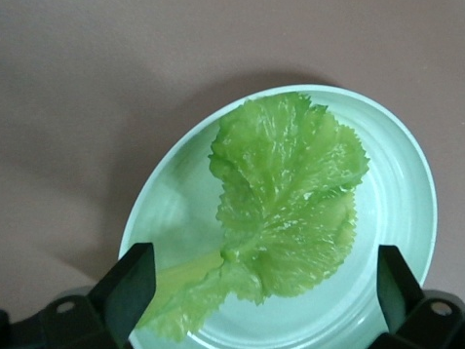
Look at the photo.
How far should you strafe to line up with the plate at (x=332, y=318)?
4.0 centimeters right.
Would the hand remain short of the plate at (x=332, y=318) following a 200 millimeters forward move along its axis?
No.
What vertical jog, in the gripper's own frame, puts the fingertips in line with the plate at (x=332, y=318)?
7.9 centimeters down.
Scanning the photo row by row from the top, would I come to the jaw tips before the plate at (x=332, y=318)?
Yes.
